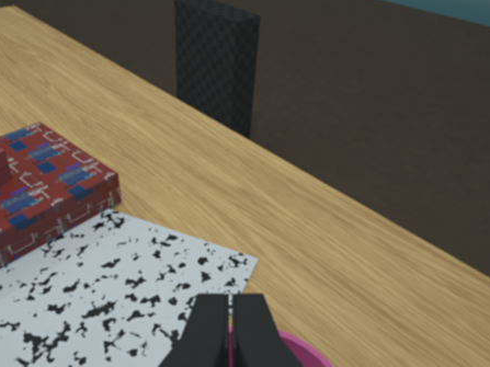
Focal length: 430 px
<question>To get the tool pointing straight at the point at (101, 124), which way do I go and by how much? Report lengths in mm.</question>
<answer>Left 157 millimetres, then up 75 millimetres.</answer>
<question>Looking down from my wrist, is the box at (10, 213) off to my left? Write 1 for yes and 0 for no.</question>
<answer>1</answer>
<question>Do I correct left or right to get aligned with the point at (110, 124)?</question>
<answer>Left.</answer>
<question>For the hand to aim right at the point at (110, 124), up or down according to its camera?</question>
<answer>Up.</answer>
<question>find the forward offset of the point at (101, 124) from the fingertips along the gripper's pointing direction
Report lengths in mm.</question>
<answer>397 millimetres.</answer>
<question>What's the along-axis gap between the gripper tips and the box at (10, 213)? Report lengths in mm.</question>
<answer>198 millimetres.</answer>
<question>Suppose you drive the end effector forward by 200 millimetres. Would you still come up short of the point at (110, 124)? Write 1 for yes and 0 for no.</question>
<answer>1</answer>
